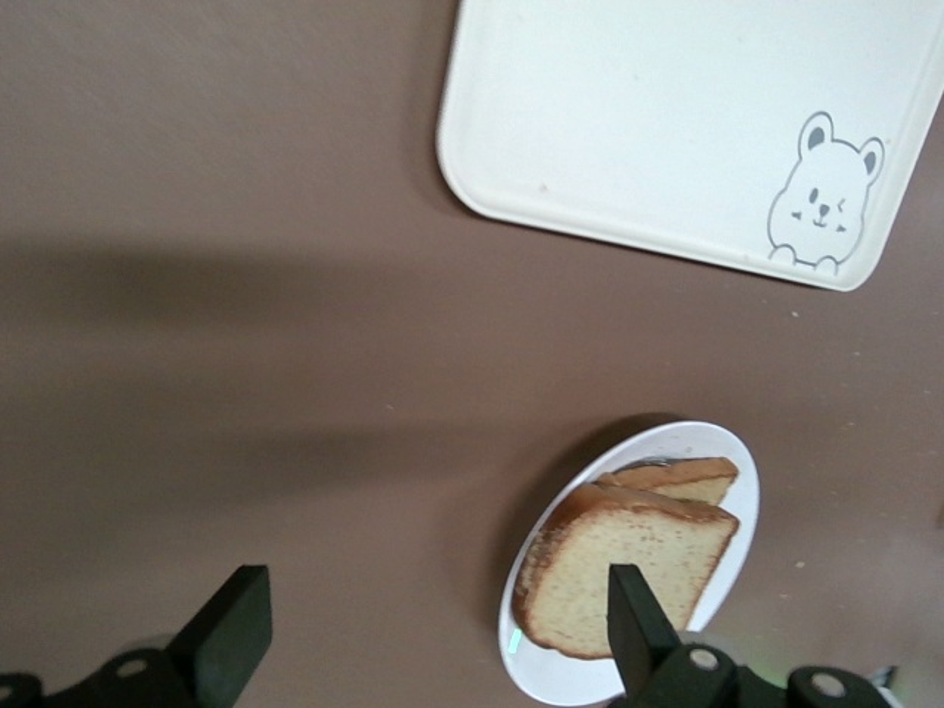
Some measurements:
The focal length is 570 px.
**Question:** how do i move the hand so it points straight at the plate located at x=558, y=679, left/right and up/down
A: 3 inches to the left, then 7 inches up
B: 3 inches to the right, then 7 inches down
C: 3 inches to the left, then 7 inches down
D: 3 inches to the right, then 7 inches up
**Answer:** B

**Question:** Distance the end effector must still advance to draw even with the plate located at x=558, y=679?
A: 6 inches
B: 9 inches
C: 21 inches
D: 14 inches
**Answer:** B

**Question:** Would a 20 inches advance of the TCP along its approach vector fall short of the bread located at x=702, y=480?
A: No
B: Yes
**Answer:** A

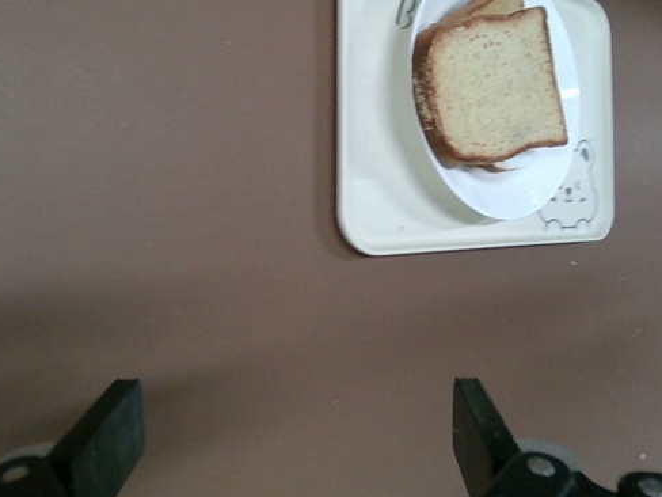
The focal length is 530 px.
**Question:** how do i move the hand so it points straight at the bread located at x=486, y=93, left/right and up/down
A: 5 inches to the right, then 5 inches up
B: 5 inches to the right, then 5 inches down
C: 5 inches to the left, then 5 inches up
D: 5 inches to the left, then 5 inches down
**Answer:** A

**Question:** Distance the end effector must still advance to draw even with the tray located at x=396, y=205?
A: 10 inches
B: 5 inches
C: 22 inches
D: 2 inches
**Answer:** A

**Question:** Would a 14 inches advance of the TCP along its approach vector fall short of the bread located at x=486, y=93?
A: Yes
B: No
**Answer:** B

